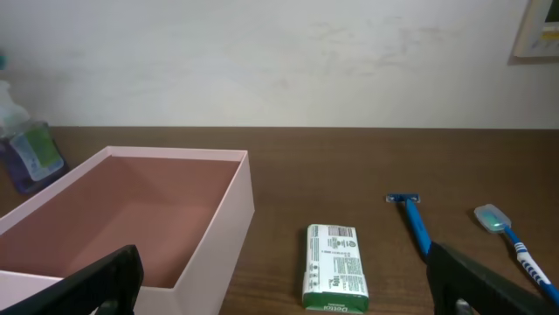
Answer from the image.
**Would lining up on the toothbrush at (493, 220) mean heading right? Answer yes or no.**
yes

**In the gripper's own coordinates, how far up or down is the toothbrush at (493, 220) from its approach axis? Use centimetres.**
The up/down move of the end effector in its own frame that lines it up with the toothbrush at (493, 220) is 13.3 centimetres down.

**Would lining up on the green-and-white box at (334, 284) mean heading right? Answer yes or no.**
yes

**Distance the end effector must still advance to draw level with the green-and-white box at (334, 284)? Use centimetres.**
Still 10.7 centimetres.

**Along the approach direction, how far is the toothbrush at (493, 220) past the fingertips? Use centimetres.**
Roughly 19.8 centimetres ahead of the tips.

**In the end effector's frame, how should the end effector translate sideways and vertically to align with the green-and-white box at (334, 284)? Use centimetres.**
It's 5.0 centimetres right and 13.4 centimetres down in the gripper's frame.

